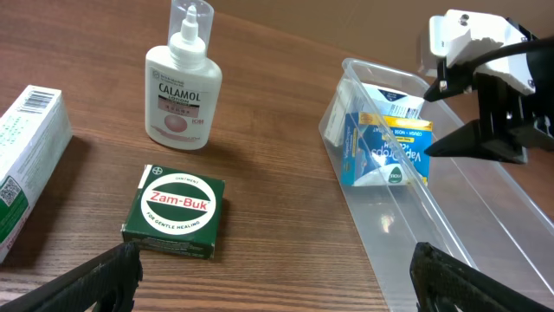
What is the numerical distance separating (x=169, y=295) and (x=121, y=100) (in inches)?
8.39

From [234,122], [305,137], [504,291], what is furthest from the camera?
[305,137]

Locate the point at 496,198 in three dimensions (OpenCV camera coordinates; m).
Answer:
(0.231, 0.045, 0.294)

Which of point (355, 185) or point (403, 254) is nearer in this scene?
point (403, 254)

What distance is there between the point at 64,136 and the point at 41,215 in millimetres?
71

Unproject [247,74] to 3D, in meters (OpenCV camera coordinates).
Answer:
(-0.047, -0.125, 0.427)

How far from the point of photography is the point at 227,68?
1.369 feet

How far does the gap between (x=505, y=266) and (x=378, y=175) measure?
15.3 centimetres

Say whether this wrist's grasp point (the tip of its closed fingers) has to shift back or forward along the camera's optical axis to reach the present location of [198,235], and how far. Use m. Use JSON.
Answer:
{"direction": "forward", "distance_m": 0.111}

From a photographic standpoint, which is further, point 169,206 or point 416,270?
point 169,206

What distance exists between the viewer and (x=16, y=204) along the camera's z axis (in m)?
0.182

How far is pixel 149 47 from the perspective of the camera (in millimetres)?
389

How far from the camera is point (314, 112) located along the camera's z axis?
0.418 m

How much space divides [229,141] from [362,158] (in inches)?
5.70

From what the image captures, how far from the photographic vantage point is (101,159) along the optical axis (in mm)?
250

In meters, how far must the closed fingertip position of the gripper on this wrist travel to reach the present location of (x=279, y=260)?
0.158

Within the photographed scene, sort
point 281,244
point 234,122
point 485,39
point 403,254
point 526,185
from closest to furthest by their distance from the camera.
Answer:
point 485,39
point 403,254
point 281,244
point 234,122
point 526,185

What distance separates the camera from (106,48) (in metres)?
0.356

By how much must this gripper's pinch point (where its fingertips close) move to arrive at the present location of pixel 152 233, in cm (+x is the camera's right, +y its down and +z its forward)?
(-8.7, 2.0, 10.1)

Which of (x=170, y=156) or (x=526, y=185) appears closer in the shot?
(x=170, y=156)

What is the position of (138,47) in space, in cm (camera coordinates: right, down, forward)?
(-19.0, -14.9, 38.1)

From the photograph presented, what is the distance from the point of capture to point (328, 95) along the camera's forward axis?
0.464 m

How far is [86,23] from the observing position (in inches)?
14.85

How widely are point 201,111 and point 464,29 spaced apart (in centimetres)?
21.5

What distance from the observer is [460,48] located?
0.197 meters

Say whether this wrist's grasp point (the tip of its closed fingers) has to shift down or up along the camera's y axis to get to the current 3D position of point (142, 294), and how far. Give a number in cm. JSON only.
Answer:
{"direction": "down", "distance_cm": 6.1}

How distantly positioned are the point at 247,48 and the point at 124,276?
1.482 ft
